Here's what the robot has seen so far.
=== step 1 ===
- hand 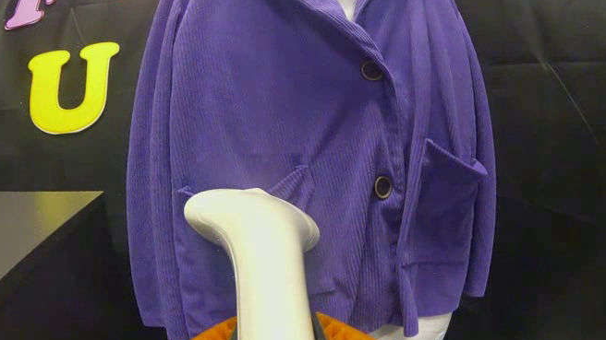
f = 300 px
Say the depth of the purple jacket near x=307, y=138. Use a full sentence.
In this image, the depth of the purple jacket near x=307, y=138 is roughly 27.4 centimetres.
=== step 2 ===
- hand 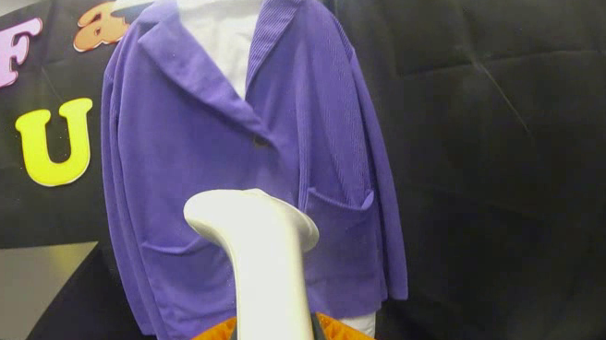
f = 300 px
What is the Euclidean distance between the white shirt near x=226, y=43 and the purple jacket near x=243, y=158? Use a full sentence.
The Euclidean distance from the white shirt near x=226, y=43 to the purple jacket near x=243, y=158 measures 19.1 centimetres.
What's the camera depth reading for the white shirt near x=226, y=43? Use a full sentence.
The white shirt near x=226, y=43 sits 38.1 centimetres from the camera.
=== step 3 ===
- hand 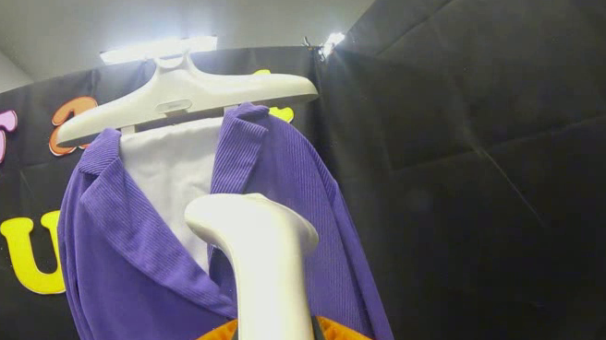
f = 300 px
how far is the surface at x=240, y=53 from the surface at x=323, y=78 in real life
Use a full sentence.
The surface at x=323, y=78 and the surface at x=240, y=53 sit about 37.0 centimetres from each other.
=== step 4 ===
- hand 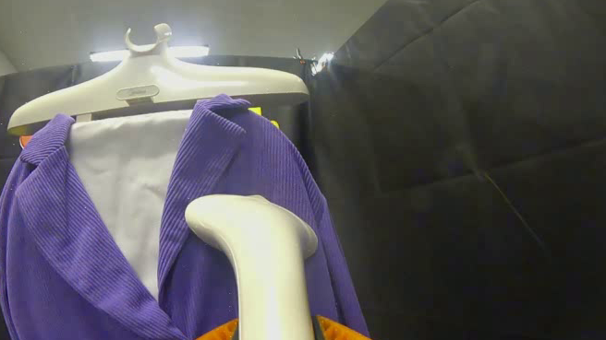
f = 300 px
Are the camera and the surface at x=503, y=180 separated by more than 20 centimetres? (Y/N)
Y.
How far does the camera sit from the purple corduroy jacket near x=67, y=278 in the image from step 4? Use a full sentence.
The purple corduroy jacket near x=67, y=278 in the image from step 4 sits 17.2 centimetres from the camera.
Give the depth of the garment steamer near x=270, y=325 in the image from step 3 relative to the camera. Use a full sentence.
Measured from the camera, the garment steamer near x=270, y=325 in the image from step 3 is 10.4 centimetres away.
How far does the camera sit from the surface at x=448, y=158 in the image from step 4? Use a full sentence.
The image puts the surface at x=448, y=158 in the image from step 4 at a depth of 60.0 centimetres.
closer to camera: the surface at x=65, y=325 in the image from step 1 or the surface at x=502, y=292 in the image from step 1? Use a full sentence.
From the camera's viewpoint, the closer of the surface at x=65, y=325 in the image from step 1 and the surface at x=502, y=292 in the image from step 1 is the surface at x=65, y=325 in the image from step 1.
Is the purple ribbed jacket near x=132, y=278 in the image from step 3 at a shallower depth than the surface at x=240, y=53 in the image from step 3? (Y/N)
Y.
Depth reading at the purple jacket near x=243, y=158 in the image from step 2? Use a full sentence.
The purple jacket near x=243, y=158 in the image from step 2 sits 37.6 centimetres from the camera.
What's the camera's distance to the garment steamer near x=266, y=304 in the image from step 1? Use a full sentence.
The garment steamer near x=266, y=304 in the image from step 1 appears at a camera distance of 11.5 centimetres.
